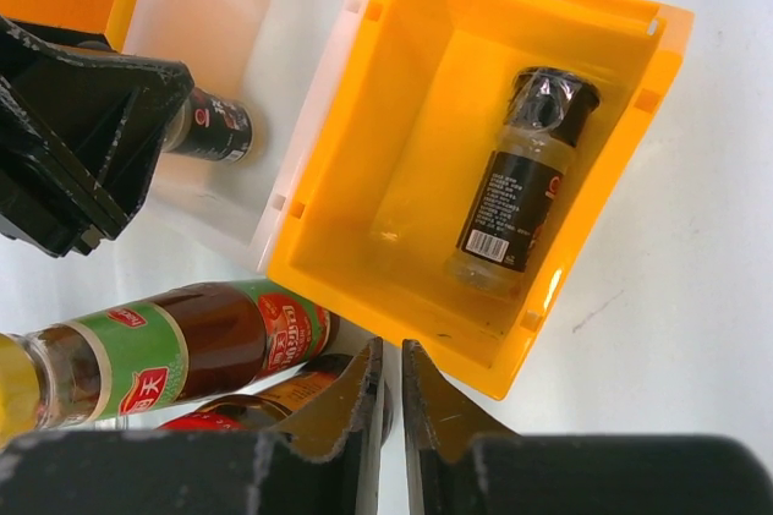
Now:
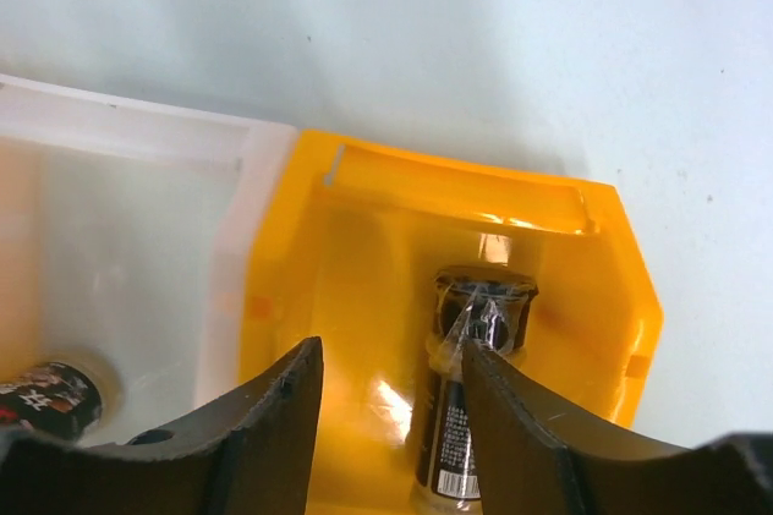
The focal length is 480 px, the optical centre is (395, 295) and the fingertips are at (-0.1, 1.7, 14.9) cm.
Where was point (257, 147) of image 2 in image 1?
out of view
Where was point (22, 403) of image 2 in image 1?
[210, 101]
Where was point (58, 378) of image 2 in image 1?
[234, 108]
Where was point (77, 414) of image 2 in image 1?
[234, 135]
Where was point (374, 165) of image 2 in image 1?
out of view
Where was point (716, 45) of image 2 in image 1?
out of view
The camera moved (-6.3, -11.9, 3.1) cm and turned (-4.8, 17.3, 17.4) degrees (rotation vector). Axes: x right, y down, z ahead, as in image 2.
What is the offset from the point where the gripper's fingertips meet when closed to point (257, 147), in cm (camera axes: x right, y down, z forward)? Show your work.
In image 1: out of view, so can't triangulate
Estimated depth ~ 16.3 cm
Right of the camera = (x - centre x) * depth / focal length = (257 - 395) * 16.3 / 480 = -4.7 cm
Down from the camera = (y - centre y) * depth / focal length = (147 - 295) * 16.3 / 480 = -5.0 cm
From the fingertips = (right, down, depth) - fingertips = (-4.7, -5.0, 16.3) - (-0.1, 1.7, 14.9) = (-4.6, -6.7, 1.4) cm
If I closed now, would that point be between the fingertips? no
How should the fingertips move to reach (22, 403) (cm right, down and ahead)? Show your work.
In image 1: (210, 101)
Lens distortion: small
Corrected for the turn = (210, 101) rotated by (4.8, -17.3, -17.4) degrees = (-71, 112)
Shift in y = 112 - 403 = -291 px
Pixels from centre = 112 - 295 = -183 px
Depth = (focal length * move down - pixels from centre * move ahead) / shift = (480 * (-11.9) - (-183) * 3.1) / (-291) = (-5712 - (-567.3)) / (-291) = -5144.7 / (-291) = 17.7 cm
Right of the camera ~ -14.0 cm
Down from the camera ~ 4.0 cm
From the fingertips = (right, down, depth) - fingertips = (-14.0, 4.0, 17.7) - (-0.1, 1.7, 14.9) = (-13.9, 2.3, 2.8) cm
If I closed now, would that point be between the fingertips? no
